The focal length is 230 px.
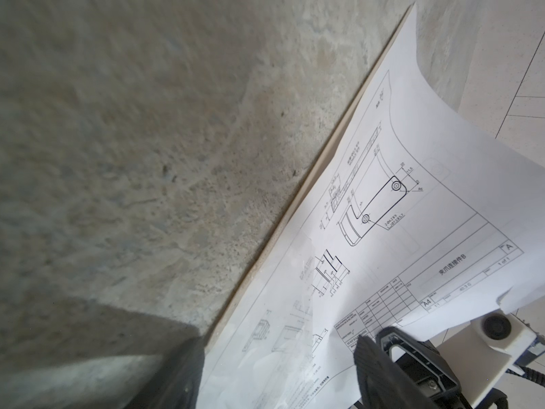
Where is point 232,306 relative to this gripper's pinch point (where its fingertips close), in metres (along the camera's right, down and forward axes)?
(-0.020, -0.013, 0.008)

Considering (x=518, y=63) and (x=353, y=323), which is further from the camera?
(x=518, y=63)

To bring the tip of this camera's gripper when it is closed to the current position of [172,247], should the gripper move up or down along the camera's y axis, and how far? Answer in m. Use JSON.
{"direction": "up", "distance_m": 0.043}

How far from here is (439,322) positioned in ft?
0.609

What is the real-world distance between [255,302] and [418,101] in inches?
6.12

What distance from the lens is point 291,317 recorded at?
0.147m

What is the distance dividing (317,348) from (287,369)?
0.146ft

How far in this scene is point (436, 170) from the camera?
149mm

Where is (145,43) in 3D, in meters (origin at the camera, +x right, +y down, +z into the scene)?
(-0.027, -0.032, 0.051)

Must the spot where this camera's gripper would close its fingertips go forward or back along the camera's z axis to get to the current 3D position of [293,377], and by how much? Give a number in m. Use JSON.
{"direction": "forward", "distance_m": 0.087}

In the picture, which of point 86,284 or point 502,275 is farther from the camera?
point 502,275

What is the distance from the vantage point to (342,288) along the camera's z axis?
0.185 meters

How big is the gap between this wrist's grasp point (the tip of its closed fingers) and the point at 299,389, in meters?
0.147

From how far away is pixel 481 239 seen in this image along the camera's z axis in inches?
5.68

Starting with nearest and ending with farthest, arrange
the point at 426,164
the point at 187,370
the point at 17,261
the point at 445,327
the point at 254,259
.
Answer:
the point at 17,261, the point at 187,370, the point at 254,259, the point at 426,164, the point at 445,327

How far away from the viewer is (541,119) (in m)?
0.388

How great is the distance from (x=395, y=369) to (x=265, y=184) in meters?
0.075

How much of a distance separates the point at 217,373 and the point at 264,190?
0.277ft

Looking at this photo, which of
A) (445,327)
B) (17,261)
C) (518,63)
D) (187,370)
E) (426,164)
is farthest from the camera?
(518,63)

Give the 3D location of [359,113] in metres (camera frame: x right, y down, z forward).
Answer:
(0.048, -0.046, 0.125)

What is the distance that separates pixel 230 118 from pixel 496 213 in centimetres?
16.9

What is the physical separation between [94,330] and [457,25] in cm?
33.2

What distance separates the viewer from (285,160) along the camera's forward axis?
96 mm

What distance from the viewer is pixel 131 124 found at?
0.054 meters

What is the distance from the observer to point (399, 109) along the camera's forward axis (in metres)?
0.151

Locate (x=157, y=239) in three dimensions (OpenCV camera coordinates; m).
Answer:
(-0.033, 0.009, 0.066)

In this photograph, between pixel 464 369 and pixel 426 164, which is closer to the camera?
pixel 426 164
